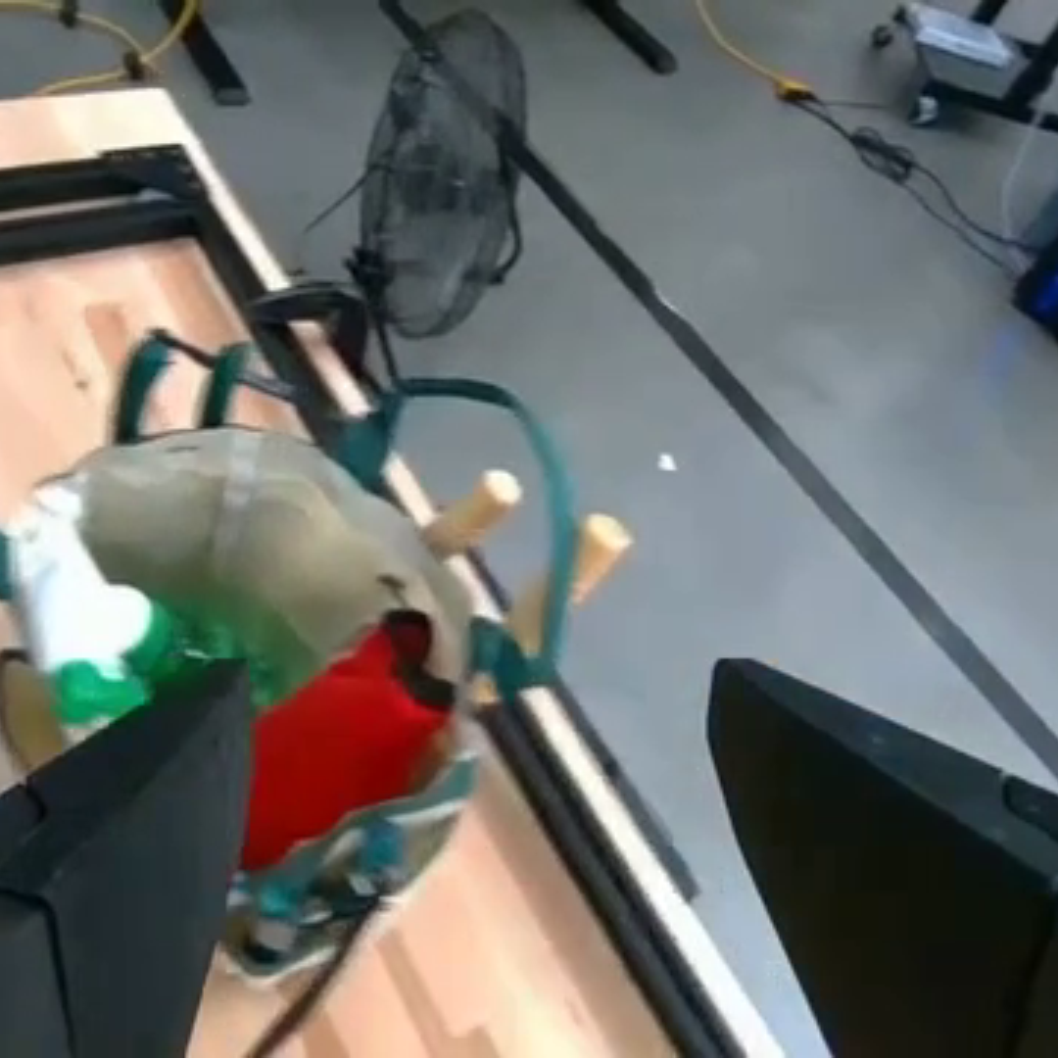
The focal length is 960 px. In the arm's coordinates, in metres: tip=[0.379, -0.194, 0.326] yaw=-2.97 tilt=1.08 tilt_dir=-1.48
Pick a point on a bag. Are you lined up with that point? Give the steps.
Bag: pixel (260, 601)
Where the gripper would land if it went straight down: below the picture
Gap right in the picture: about -0.038 m
Gap up in the picture: about 0.191 m
Picture right, in the arm's axes = (cos(yaw), sin(yaw)) = (cos(-2.97), sin(-2.97)) = (-0.985, -0.171)
Picture up, in the arm's axes = (-sin(yaw), cos(yaw)) = (0.171, -0.985)
Move = gap right * picture right + gap up * picture up = -0.038 * (-0.985, -0.171) + 0.191 * (0.171, -0.985) = (0.070, -0.182) m
Target = tip + move = (0.379, -0.194) + (0.070, -0.182) = (0.449, -0.376) m
Distance to move = sqrt(0.070^2 + (-0.182)^2) = 0.195 m
Lined up (within 0.02 m)? 0.195 >= 0.02, so no
